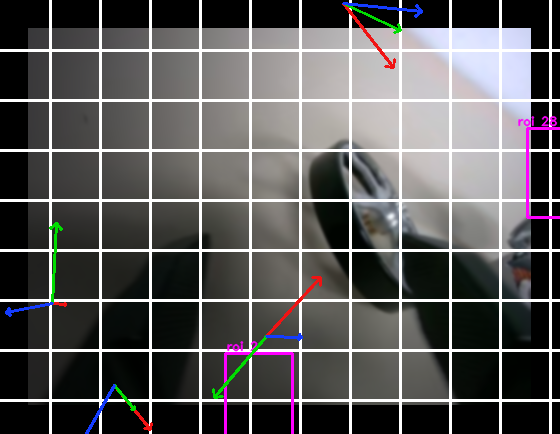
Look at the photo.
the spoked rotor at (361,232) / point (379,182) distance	5.7 centimetres.
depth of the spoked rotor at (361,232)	11.5 centimetres.
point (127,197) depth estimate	11.6 centimetres.
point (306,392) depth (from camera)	10.1 centimetres.
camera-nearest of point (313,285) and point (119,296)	Point (119,296).
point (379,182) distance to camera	16.2 centimetres.
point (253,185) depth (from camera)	15.4 centimetres.
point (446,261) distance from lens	7.6 centimetres.
